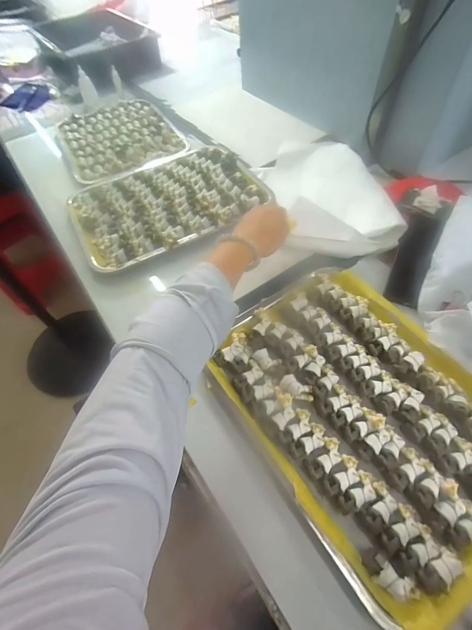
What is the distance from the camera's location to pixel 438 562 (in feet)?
0.907

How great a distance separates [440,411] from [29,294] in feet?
4.668

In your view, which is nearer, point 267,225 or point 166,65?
point 267,225

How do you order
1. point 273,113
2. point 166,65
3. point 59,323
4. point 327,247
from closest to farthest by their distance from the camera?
point 327,247 < point 273,113 < point 166,65 < point 59,323

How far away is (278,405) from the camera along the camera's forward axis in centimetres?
36.6

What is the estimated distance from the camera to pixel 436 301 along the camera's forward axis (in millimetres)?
426

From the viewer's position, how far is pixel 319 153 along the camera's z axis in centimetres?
68.3

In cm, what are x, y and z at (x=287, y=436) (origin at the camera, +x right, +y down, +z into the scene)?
(5.7, 13.4, 34.8)

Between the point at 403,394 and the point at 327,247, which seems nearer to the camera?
the point at 403,394

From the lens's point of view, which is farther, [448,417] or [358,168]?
[358,168]

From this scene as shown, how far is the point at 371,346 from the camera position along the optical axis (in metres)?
0.405

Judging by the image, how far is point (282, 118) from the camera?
31.39 inches

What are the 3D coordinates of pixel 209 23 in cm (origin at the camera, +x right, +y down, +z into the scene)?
(-10.8, -117.1, 127.2)

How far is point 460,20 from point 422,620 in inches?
27.46

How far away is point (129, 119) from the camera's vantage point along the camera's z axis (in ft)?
2.658

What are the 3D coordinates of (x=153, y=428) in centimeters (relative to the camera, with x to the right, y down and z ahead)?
(-5.7, 7.9, 21.8)

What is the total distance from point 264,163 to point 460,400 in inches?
22.35

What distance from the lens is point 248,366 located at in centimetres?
40.5

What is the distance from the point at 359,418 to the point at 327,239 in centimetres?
28.4

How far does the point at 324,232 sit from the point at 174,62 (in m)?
1.001

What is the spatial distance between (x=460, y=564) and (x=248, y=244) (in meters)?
0.368

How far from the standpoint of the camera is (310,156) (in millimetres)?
683

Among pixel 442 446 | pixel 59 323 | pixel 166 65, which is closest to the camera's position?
pixel 442 446
